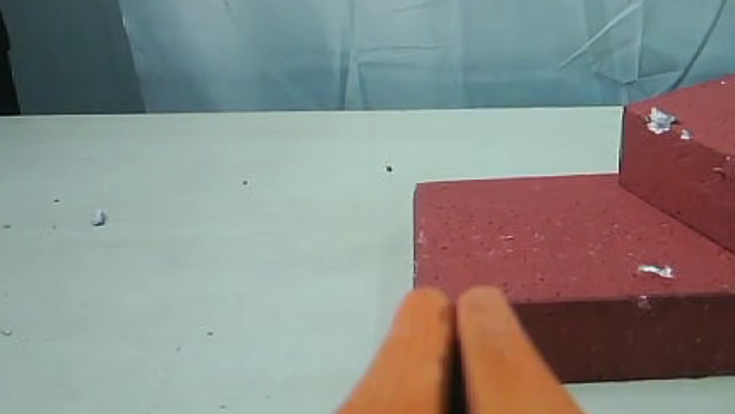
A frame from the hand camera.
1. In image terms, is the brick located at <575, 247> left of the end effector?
No
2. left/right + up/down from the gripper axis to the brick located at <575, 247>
Move the gripper 6.4 centimeters to the right and 13.3 centimeters down.
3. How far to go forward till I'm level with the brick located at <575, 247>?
Around 27.8 centimeters to go.
